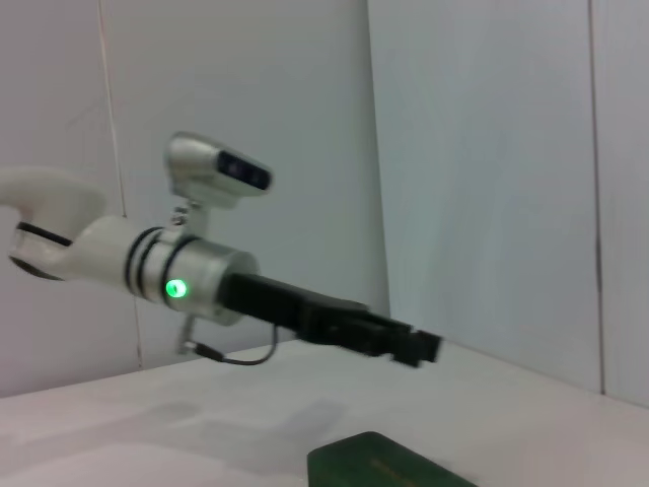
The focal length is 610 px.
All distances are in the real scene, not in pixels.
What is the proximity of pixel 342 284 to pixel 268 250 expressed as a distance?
13.6 cm

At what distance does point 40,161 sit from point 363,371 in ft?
1.501

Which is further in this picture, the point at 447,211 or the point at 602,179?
the point at 447,211

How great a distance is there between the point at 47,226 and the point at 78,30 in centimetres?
37.7

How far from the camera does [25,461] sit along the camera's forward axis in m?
0.552

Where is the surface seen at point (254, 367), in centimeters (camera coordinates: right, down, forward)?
(-9.9, 15.7, 78.4)

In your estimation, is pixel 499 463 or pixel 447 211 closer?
pixel 499 463

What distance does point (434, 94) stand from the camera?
0.779m

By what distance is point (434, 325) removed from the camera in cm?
85.5

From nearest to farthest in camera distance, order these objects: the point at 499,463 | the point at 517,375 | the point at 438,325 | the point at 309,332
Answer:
1. the point at 309,332
2. the point at 499,463
3. the point at 517,375
4. the point at 438,325

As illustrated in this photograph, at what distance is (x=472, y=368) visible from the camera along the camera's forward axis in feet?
2.411

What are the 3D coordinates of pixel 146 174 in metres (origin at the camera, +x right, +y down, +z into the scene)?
(-0.236, -0.091, 0.788)

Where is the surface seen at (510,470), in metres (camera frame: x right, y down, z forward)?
(0.143, 0.180, 0.495)

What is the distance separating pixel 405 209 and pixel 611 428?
0.415 meters

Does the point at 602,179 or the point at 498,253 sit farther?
the point at 498,253

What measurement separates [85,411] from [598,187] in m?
0.569

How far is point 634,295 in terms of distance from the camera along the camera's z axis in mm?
554

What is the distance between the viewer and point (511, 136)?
0.666 m

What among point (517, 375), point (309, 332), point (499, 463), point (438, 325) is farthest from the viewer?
point (438, 325)

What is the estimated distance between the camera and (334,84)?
89.4 centimetres

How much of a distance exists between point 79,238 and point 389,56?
55.0 centimetres

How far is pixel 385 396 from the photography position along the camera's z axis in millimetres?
666

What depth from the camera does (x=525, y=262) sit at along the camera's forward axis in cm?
67.5
